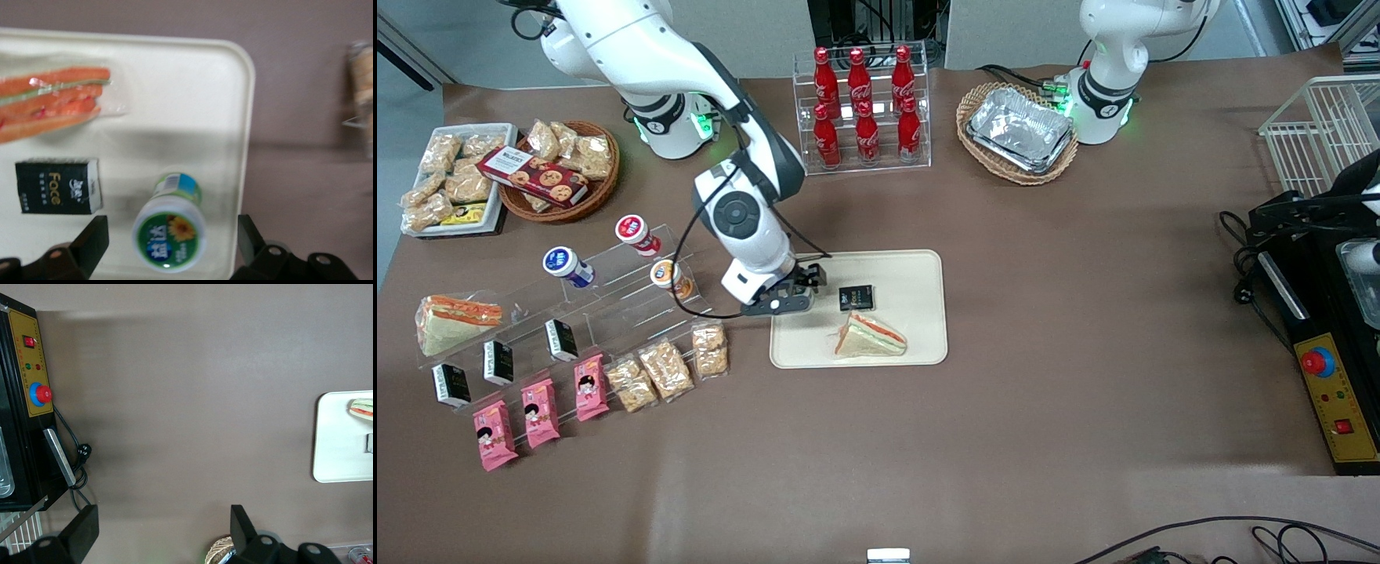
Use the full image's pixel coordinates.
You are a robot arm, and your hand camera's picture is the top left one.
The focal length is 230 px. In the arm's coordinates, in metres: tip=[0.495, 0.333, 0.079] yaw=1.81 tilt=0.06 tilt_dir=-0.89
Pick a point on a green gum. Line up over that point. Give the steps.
Green gum: at (170, 232)
Where the gripper would land: (175, 215)
Gap right in the picture: about -0.004 m
Gap up in the picture: about -0.012 m
Picture right, in the arm's axes = (cos(yaw), sin(yaw)) = (cos(1.81), sin(1.81)) = (-0.237, 0.972)
Picture up, in the arm's axes = (-sin(yaw), cos(yaw)) = (-0.972, -0.237)
Move = gap right * picture right + gap up * picture up = -0.004 * (-0.237, 0.972) + (-0.012) * (-0.972, -0.237) = (0.013, -0.001) m
Goal = tip + move = (0.495, 0.333) + (0.013, -0.001) = (0.508, 0.332) m
Length of the move = sqrt(0.013^2 + (-0.001)^2) = 0.013 m
Already lined up (within 0.02 m)? 0.013 < 0.02, so yes
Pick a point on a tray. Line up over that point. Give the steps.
Tray: at (192, 88)
Where the gripper would land: (175, 215)
Gap right in the picture: about 0.010 m
Gap up in the picture: about 0.093 m
Picture right, in the arm's axes = (cos(yaw), sin(yaw)) = (cos(1.81), sin(1.81)) = (-0.237, 0.972)
Picture up, in the arm's axes = (-sin(yaw), cos(yaw)) = (-0.972, -0.237)
Move = gap right * picture right + gap up * picture up = 0.010 * (-0.237, 0.972) + 0.093 * (-0.972, -0.237) = (-0.093, -0.012) m
Goal = tip + move = (0.495, 0.333) + (-0.093, -0.012) = (0.402, 0.321) m
Length of the move = sqrt((-0.093)^2 + (-0.012)^2) = 0.094 m
Already lined up (within 0.02 m)? 0.094 >= 0.02, so no
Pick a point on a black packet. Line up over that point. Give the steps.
Black packet: at (58, 185)
Where the gripper would land: (175, 215)
Gap right in the picture: about -0.119 m
Gap up in the picture: about 0.003 m
Picture right, in the arm's axes = (cos(yaw), sin(yaw)) = (cos(1.81), sin(1.81)) = (-0.237, 0.972)
Picture up, in the arm's axes = (-sin(yaw), cos(yaw)) = (-0.972, -0.237)
Move = gap right * picture right + gap up * picture up = -0.119 * (-0.237, 0.972) + 0.003 * (-0.972, -0.237) = (0.025, -0.116) m
Goal = tip + move = (0.495, 0.333) + (0.025, -0.116) = (0.520, 0.217) m
Length of the move = sqrt(0.025^2 + (-0.116)^2) = 0.119 m
Already lined up (within 0.02 m)? 0.119 >= 0.02, so no
